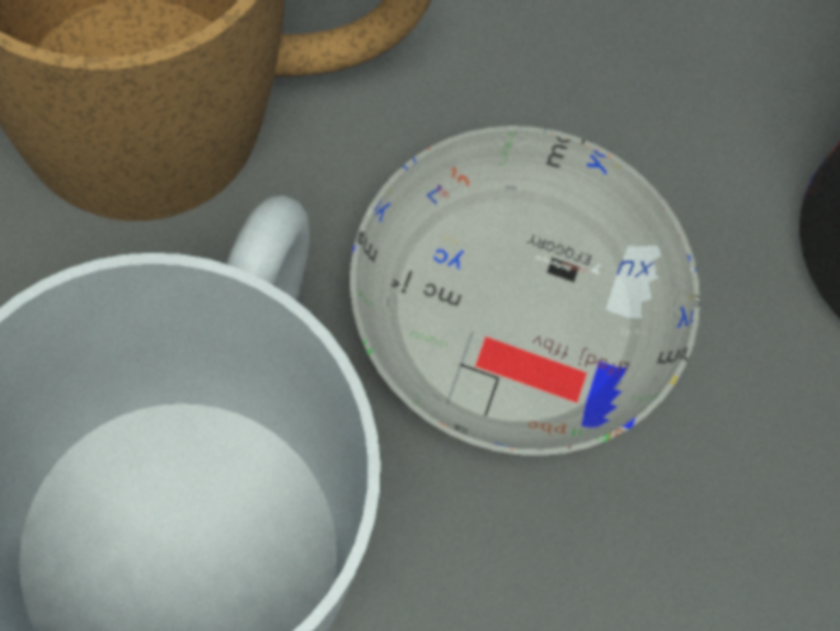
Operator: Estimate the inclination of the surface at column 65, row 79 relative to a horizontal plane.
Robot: 90 degrees
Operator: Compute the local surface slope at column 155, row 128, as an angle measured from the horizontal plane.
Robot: 88 degrees
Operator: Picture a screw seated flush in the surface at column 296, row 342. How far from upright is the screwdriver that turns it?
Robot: 90 degrees
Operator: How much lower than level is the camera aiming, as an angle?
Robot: 68 degrees
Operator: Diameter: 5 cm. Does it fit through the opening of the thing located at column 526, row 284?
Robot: yes
